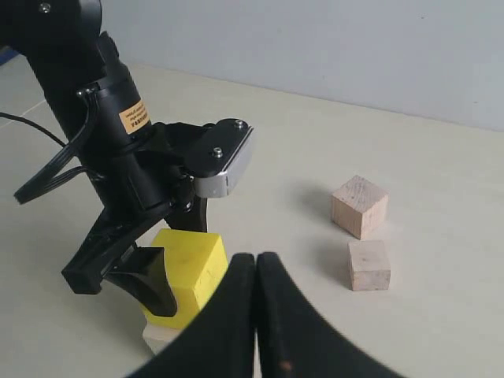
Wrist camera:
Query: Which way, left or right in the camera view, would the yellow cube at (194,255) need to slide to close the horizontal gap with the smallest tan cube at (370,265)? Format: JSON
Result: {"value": "right"}
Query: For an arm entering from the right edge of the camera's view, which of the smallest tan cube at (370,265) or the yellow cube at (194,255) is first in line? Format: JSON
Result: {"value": "the smallest tan cube"}
